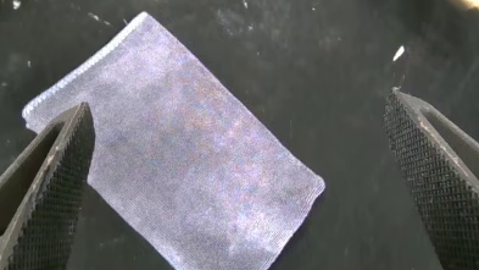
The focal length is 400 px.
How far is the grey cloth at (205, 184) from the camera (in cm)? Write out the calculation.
Real size ≈ 17.9 cm
Edges: (85, 62), (277, 256)
Size in the image = √((277 − 85)² + (256 − 62)²) = 273 px
Depth = focal length × real size / size in the image = 400 × 17.9 / 273 = 26.2 cm
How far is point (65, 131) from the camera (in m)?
0.101
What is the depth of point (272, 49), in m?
0.318
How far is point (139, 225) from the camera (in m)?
0.240
